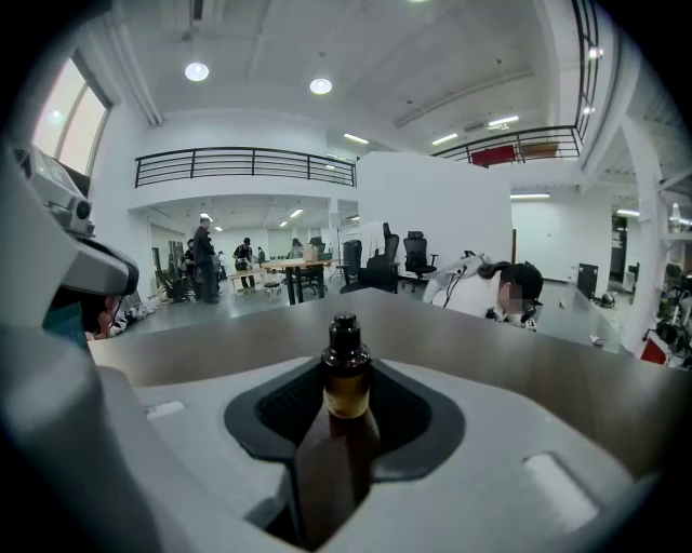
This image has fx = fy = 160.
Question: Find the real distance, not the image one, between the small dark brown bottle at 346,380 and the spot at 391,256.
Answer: about 1.82 m

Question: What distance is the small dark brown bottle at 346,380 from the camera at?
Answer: about 0.09 m

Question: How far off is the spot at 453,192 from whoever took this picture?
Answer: about 2.54 m

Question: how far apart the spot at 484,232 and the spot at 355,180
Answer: about 4.06 m

